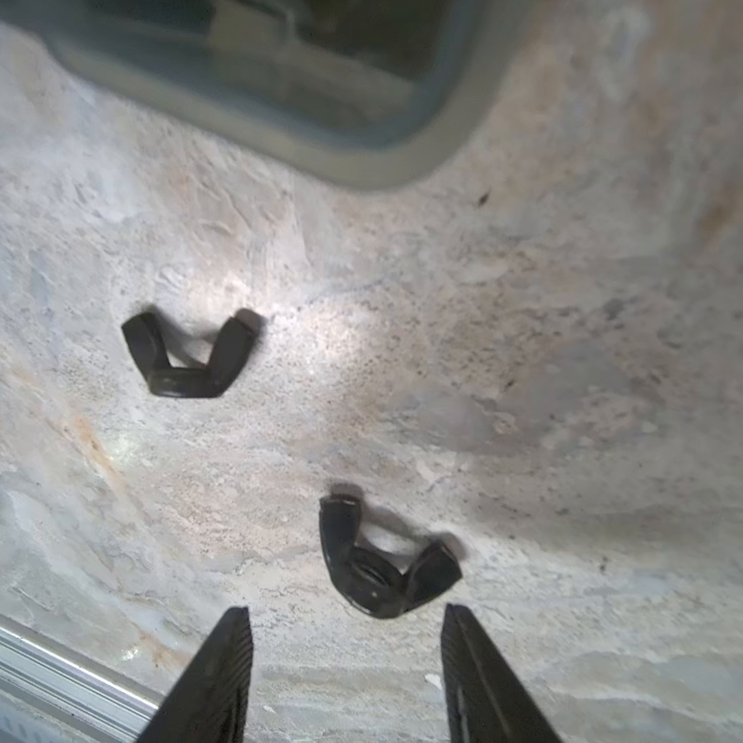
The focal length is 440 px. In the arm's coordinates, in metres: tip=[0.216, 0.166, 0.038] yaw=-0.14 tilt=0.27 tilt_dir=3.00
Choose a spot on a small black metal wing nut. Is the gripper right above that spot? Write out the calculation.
Small black metal wing nut: at (386, 591)
Going straight down, the gripper lands at: (383, 513)
Error right in the picture ≈ 0.004 m
Error up in the picture ≈ -0.019 m
Picture right, in the arm's axes = (cos(yaw), sin(yaw)) = (cos(-0.14), sin(-0.14)) = (0.990, -0.140)
Picture up, in the arm's axes = (-sin(yaw), cos(yaw)) = (0.140, 0.990)
Move = error right × picture right + error up × picture up = 0.004 × (0.990, -0.140) + (-0.019) × (0.140, 0.990) = (0.001, -0.019) m
Target = tip + move = (0.216, 0.166) + (0.001, -0.019) = (0.217, 0.147) m
Length of the move = √(0.001² + (-0.019)²) = 0.019 m
Lined up (within 0.02 m)? 0.019 < 0.02, so yes
